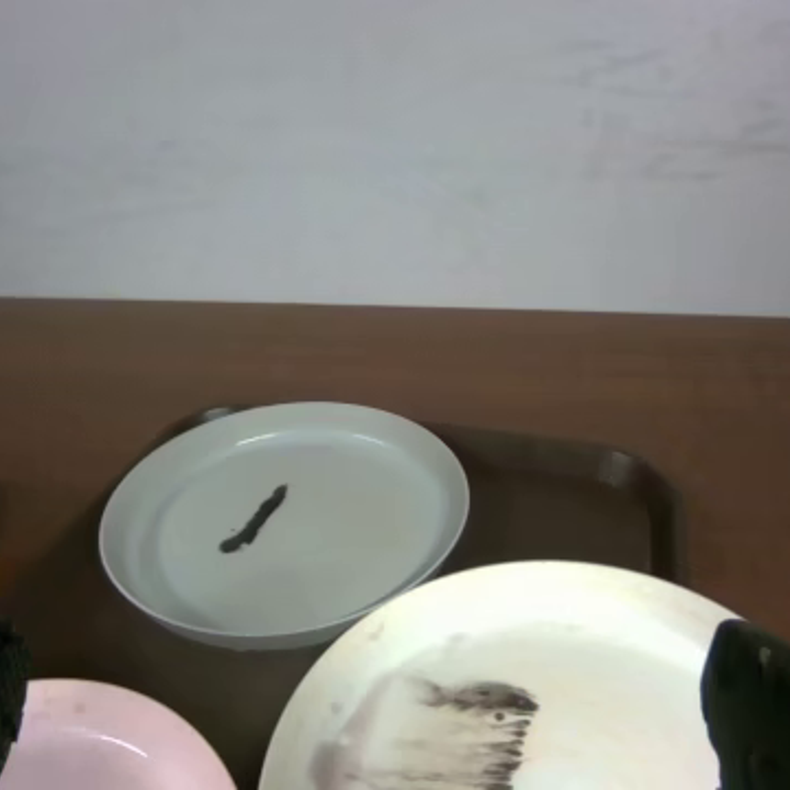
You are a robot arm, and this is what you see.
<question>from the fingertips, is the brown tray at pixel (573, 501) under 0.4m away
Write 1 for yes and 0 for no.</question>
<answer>1</answer>
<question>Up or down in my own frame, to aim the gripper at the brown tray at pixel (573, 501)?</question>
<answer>down</answer>
